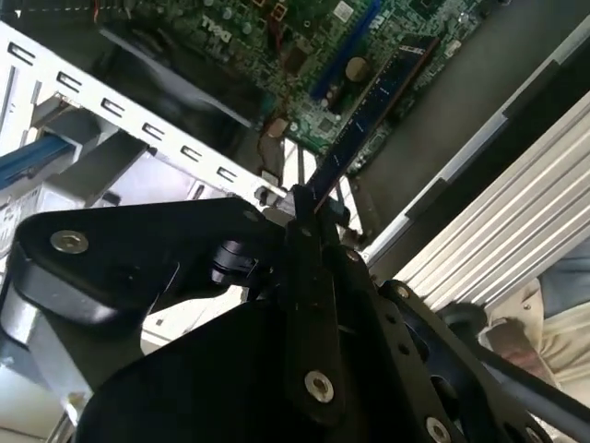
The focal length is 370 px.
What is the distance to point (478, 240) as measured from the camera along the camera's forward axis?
438 millimetres

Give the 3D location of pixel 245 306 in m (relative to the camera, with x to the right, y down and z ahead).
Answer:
(-0.011, 0.020, 0.084)

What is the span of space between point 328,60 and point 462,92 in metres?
0.114

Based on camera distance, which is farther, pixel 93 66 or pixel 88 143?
pixel 88 143

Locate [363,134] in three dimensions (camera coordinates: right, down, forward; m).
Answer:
(0.027, -0.033, 0.140)

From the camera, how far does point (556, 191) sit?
0.408 metres

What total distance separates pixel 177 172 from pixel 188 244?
31.0cm

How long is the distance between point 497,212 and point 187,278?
41.8cm

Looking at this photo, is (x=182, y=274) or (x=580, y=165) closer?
(x=182, y=274)

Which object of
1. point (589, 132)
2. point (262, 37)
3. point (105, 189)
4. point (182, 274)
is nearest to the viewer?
point (182, 274)

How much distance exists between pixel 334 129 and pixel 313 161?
0.121 ft

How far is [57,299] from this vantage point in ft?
0.215

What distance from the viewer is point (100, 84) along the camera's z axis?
17.9 centimetres

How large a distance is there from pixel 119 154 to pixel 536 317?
2.963 feet

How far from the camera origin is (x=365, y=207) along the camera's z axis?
0.320m

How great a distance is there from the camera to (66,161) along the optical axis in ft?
1.077

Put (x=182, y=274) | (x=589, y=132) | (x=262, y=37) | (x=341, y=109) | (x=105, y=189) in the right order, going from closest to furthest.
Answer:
1. (x=182, y=274)
2. (x=105, y=189)
3. (x=262, y=37)
4. (x=341, y=109)
5. (x=589, y=132)

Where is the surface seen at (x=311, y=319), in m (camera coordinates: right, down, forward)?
(0.004, 0.021, 0.077)

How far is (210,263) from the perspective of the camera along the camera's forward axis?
0.102 m

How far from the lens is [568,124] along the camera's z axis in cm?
36.6

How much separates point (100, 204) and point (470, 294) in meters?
0.471

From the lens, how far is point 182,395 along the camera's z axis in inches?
2.31

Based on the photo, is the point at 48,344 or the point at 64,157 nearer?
the point at 48,344
